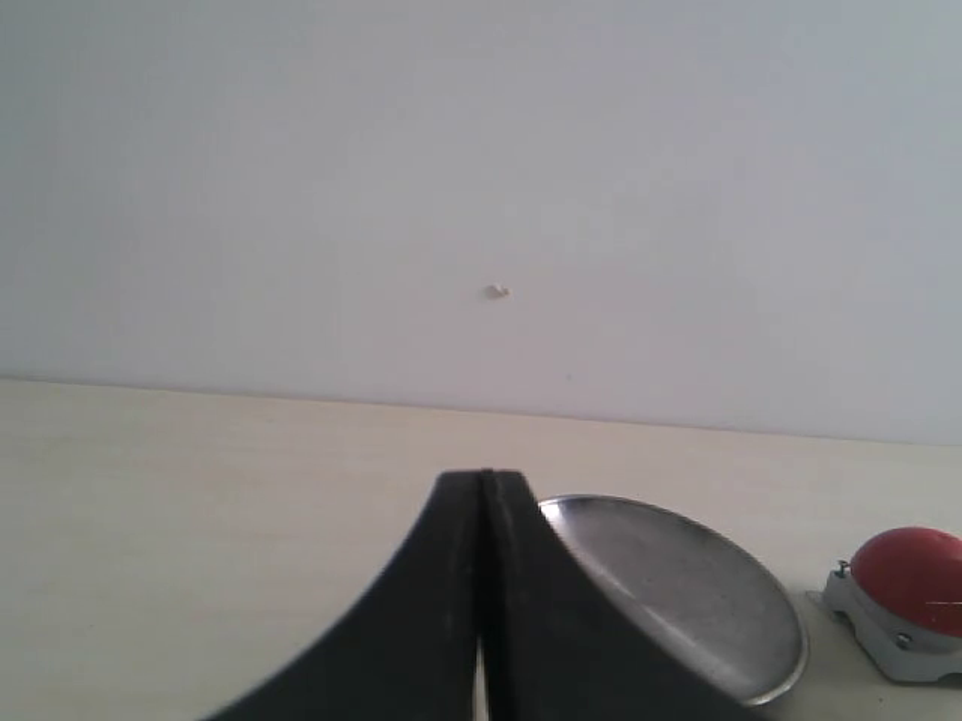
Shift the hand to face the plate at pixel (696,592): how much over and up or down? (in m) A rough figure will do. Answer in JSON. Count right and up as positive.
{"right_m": 0.15, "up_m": -0.27}
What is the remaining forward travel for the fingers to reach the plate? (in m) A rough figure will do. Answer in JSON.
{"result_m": 0.31}
